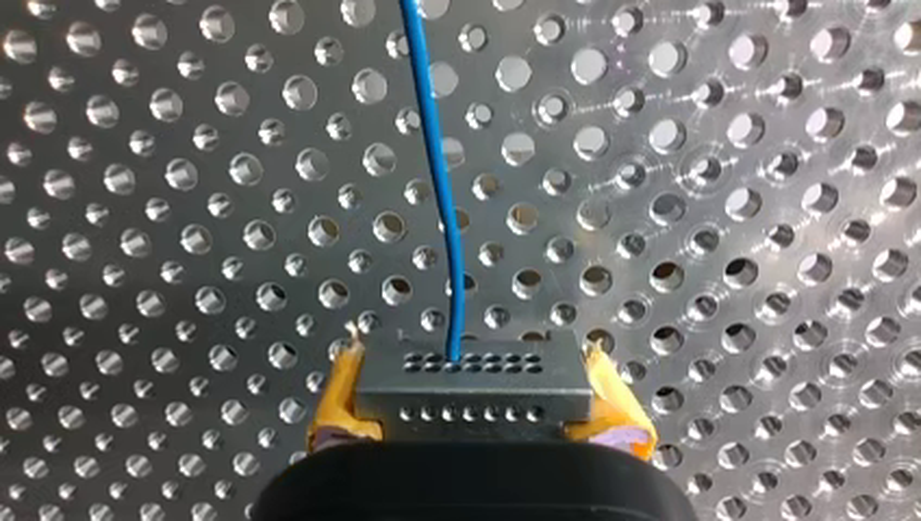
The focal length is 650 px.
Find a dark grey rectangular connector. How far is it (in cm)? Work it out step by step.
Position in the image: (507, 396)
Endpoints: (356, 396), (590, 384)
Span in pixels = √((590 - 356)² + (396 - 384)²) = 234 px
True span ≈ 4.1 cm
Depth = focal length × true span / span in pixels = 650 × 4.1 / 234 = 11.4 cm
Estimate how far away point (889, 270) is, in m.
0.186
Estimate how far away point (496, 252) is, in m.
0.195
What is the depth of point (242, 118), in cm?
18.8
